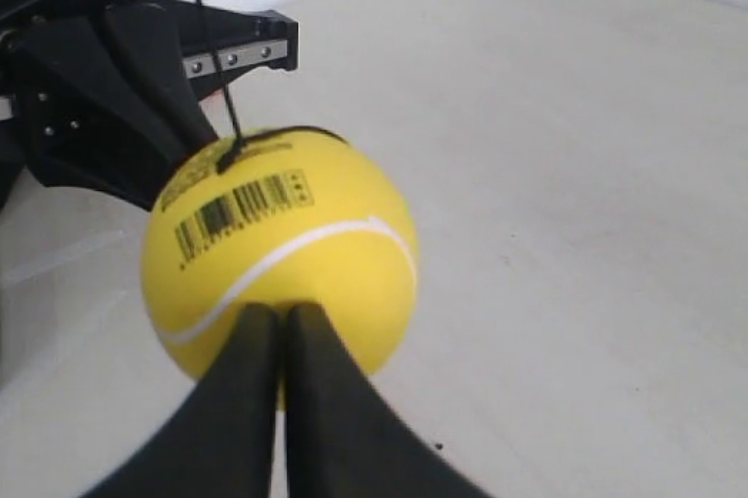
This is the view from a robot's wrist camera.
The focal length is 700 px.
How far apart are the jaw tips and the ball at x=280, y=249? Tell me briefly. The ball at x=280, y=249 lies roughly 0.8 in from the fingertips.
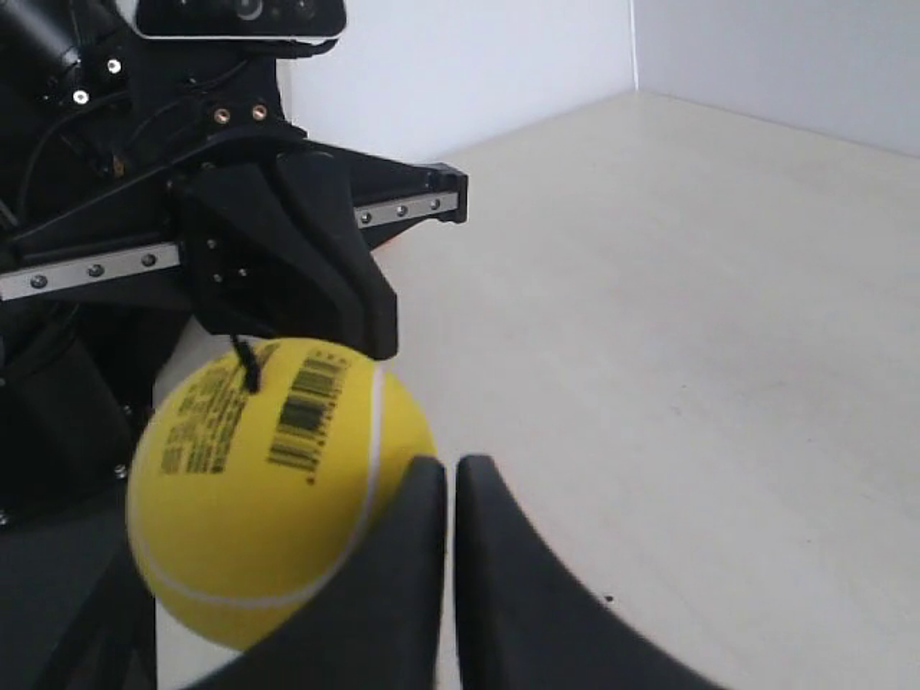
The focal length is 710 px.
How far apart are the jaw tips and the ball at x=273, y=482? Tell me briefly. The ball at x=273, y=482 lies roughly 1.2 in from the fingertips.
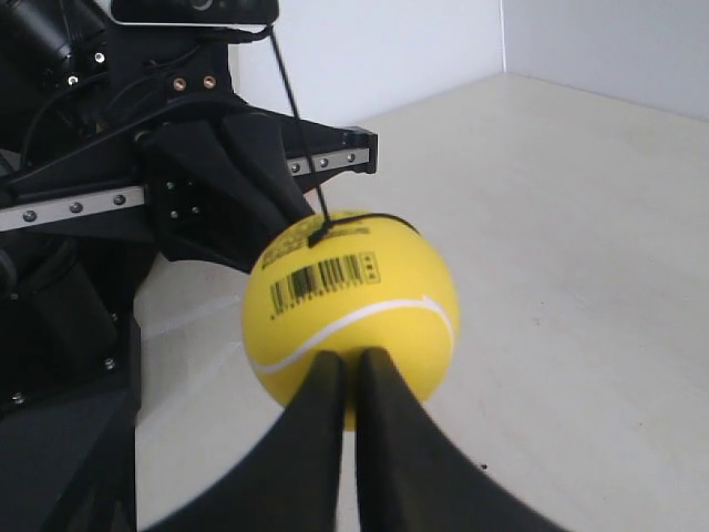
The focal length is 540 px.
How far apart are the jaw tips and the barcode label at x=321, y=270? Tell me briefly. The barcode label at x=321, y=270 lies roughly 1.1 in from the fingertips.
